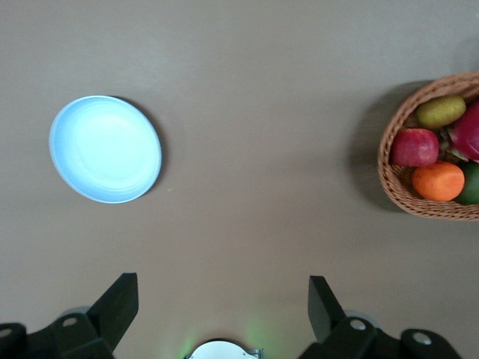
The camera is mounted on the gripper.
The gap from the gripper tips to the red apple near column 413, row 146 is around 42 cm.
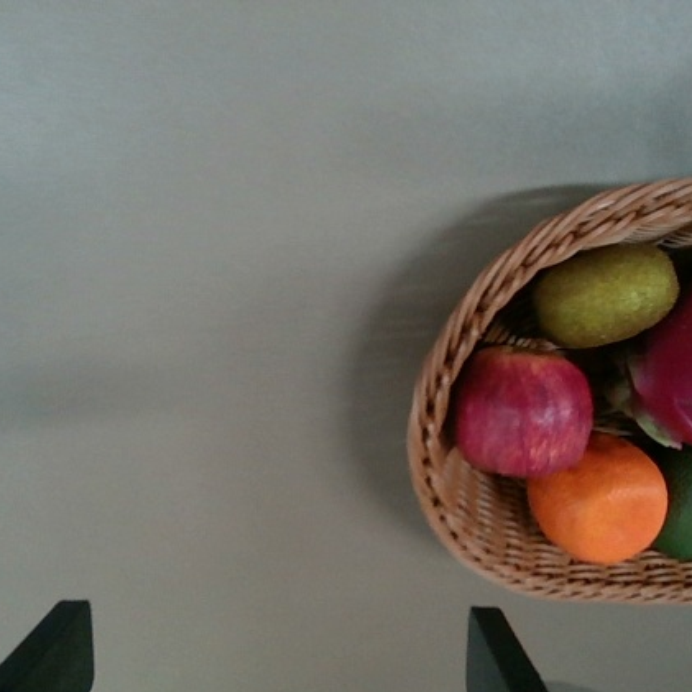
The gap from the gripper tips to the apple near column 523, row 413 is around 19 cm.
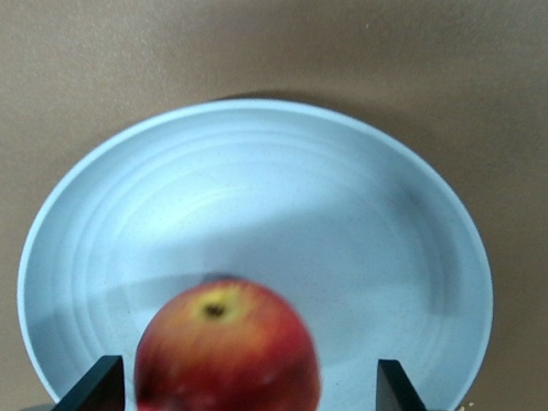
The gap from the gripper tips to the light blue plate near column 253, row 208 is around 7 cm.
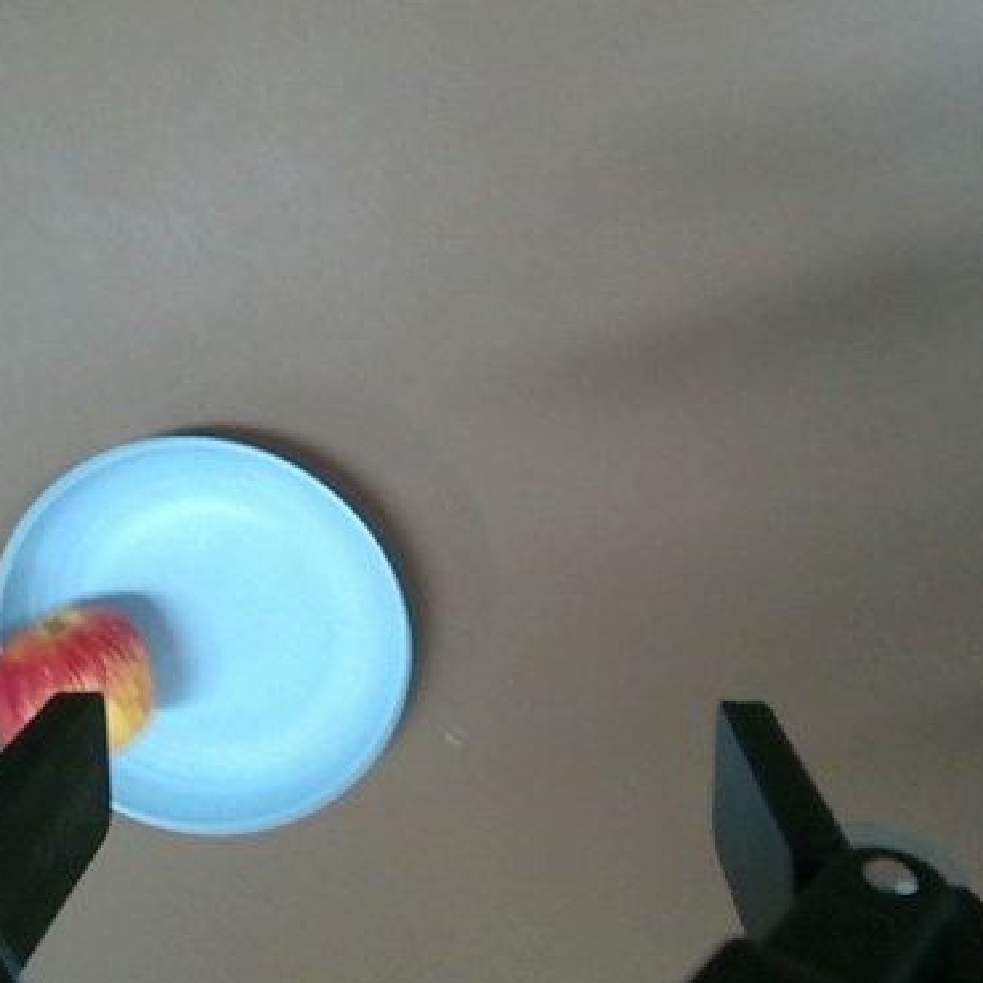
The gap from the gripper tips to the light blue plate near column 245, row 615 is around 36 cm.
